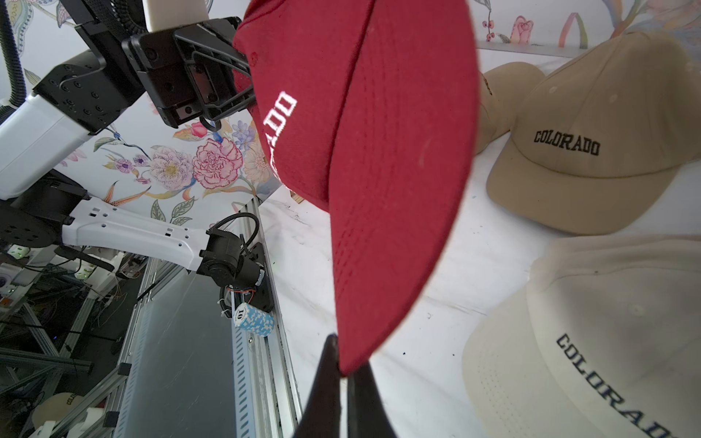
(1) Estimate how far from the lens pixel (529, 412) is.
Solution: roughly 21.6 cm
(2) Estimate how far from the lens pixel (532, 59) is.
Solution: roughly 48.0 cm
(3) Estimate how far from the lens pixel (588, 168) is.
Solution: roughly 30.2 cm
